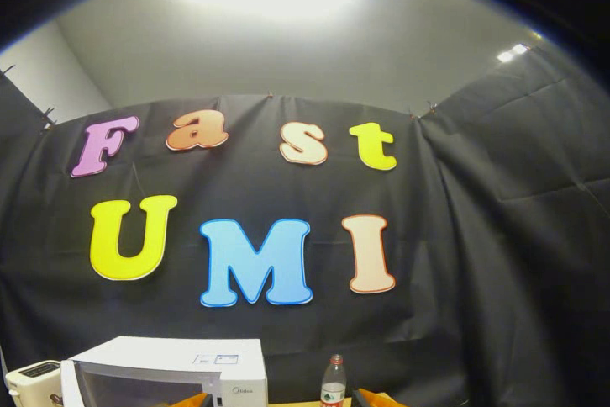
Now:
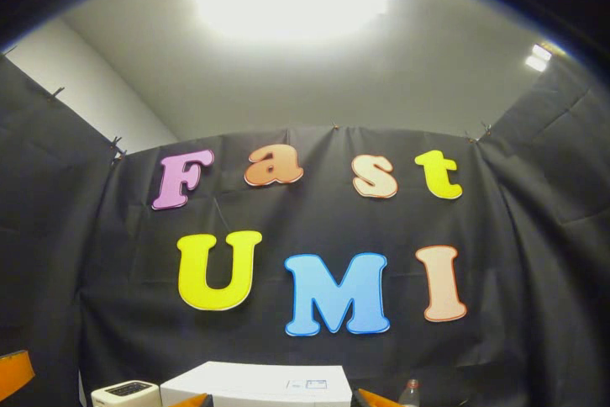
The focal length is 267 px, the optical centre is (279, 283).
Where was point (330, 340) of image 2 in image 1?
[248, 312]
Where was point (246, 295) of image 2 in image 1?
[158, 263]
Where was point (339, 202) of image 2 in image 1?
[262, 167]
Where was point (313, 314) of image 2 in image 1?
[230, 284]
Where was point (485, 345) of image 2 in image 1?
[415, 320]
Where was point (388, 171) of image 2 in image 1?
[319, 139]
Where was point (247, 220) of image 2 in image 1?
[164, 185]
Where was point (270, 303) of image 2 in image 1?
[183, 271]
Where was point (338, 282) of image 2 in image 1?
[256, 249]
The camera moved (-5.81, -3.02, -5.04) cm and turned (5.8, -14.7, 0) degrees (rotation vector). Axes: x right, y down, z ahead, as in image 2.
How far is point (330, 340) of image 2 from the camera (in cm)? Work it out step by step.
In image 1: (248, 312)
Lens distortion: too large to triangulate
Depth ≈ 84.0 cm
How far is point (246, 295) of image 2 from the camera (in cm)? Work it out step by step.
In image 1: (158, 263)
Lens distortion: too large to triangulate
Depth ≈ 90.1 cm
